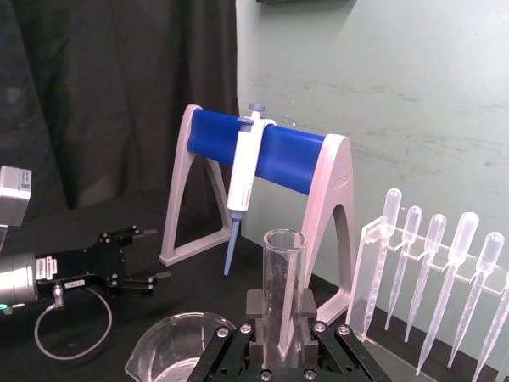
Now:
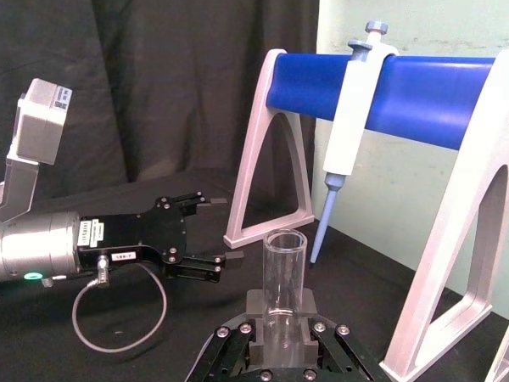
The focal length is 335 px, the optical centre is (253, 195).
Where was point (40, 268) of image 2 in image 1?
[5, 300]
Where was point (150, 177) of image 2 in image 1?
[90, 203]
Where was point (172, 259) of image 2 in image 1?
[114, 283]
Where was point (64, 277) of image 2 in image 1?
[23, 304]
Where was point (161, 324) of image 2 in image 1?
[108, 334]
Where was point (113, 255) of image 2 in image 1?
[66, 284]
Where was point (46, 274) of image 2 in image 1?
[9, 304]
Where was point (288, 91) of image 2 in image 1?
[203, 141]
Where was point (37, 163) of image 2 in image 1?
[7, 225]
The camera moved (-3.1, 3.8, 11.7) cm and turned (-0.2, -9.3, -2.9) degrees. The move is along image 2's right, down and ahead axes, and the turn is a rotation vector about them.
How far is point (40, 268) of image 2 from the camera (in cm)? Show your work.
Same point in image 1: (5, 300)
Lens distortion: small
Corrected for the turn = (5, 300) rotated by (0.2, 9.3, 2.9) degrees = (77, 278)
Disparity in x = 77 - 40 = 37 px
Pixels from centre = 77 - 253 = -176 px
Depth = (focal length · move right - pixels from centre · move ahead) / disparity = (335 · (-3.1) - (-176) · 11.7) / 37 = (-1038.5 - (-2059.2)) / 37 = 1020.7 / 37 = 27.6 cm
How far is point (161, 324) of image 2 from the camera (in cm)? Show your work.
Same point in image 1: (108, 334)
Lens distortion: small
Corrected for the turn = (108, 334) rotated by (0.2, 9.3, 2.9) degrees = (163, 319)
Disparity in y = 319 - 324 = -5 px, too small to triangulate
Depth by eye ≈ 36.6 cm
